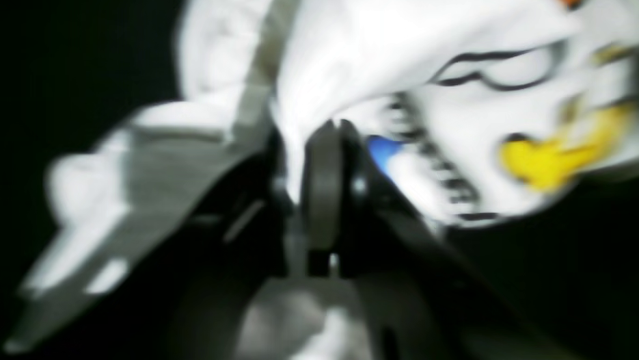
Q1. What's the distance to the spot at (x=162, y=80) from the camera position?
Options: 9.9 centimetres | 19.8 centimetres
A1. 19.8 centimetres

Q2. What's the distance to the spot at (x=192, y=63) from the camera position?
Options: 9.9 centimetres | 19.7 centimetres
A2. 19.7 centimetres

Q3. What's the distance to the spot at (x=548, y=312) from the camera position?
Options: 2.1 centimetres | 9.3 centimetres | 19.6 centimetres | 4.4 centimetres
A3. 19.6 centimetres

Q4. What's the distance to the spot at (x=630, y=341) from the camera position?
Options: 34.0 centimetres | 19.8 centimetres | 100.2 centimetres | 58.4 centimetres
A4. 19.8 centimetres

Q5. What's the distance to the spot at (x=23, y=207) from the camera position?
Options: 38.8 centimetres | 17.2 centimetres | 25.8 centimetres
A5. 17.2 centimetres

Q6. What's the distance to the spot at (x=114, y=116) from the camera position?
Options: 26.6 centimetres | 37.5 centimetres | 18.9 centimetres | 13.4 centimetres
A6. 18.9 centimetres

